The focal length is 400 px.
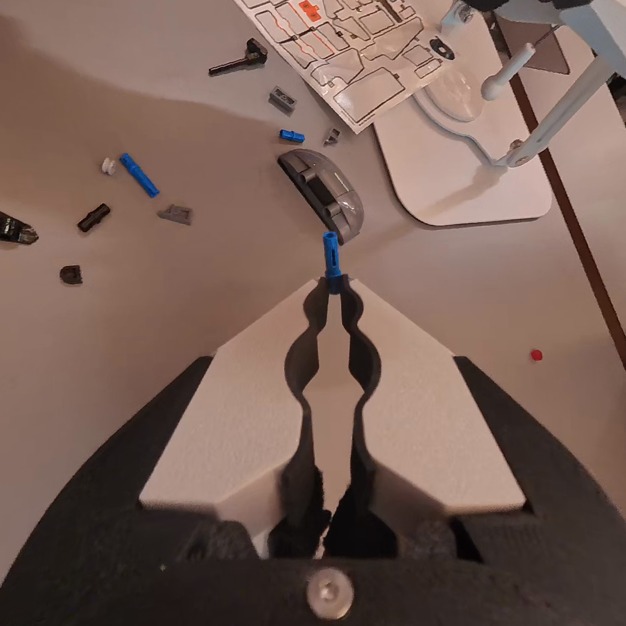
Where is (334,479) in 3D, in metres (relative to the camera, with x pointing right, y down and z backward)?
(0.012, 0.086, -0.202)

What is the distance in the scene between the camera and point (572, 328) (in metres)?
0.304

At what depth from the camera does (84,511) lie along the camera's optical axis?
0.063 m

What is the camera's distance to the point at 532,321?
28.9 cm

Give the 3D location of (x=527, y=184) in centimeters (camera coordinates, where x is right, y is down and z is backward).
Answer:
(18.5, -10.9, -32.8)

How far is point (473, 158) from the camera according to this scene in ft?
1.018

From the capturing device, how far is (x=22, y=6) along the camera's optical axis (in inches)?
8.38

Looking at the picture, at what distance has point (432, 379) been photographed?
0.086m

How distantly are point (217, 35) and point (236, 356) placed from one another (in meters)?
0.246

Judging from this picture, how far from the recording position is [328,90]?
26.8cm

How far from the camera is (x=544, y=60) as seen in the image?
1.319 feet

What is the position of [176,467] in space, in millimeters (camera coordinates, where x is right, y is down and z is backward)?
(-23, 27, -70)

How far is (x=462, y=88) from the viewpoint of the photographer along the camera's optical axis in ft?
1.030
